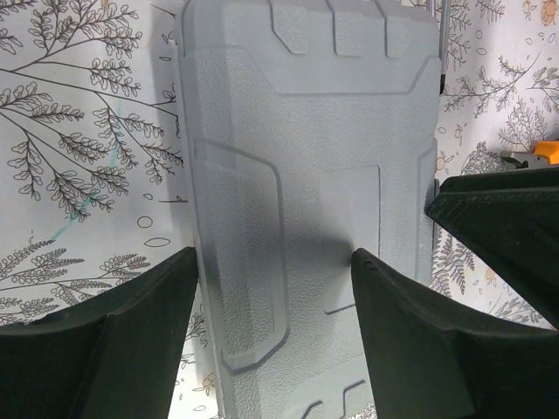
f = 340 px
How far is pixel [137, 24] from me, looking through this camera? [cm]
Estimated at 13.8 centimetres.
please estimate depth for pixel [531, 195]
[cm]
About 13.6 centimetres from the camera.
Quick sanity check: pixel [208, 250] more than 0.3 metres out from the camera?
no
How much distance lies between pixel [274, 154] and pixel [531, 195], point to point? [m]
It's about 0.106 metres.
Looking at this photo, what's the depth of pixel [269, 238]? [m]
I'd say 0.131 metres.
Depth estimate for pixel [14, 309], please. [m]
0.136 metres or so.
